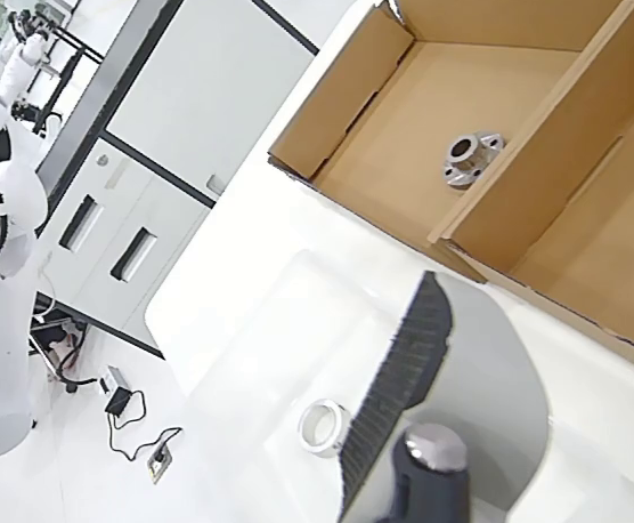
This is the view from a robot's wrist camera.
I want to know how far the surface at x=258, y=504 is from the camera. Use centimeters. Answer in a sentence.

The depth of the surface at x=258, y=504 is 50.9 centimeters.

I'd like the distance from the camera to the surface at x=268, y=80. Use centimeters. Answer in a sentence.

The surface at x=268, y=80 lies at roughly 109.1 centimeters from the camera.

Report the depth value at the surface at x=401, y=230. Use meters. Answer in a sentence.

The camera sees the surface at x=401, y=230 at a depth of 0.568 meters.

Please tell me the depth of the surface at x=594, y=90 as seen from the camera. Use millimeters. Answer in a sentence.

The range from the camera to the surface at x=594, y=90 is 438 millimeters.

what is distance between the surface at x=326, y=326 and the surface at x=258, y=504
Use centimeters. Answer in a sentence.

The straight-line distance between the surface at x=326, y=326 and the surface at x=258, y=504 is 18.6 centimeters.

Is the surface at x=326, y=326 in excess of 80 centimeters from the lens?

No

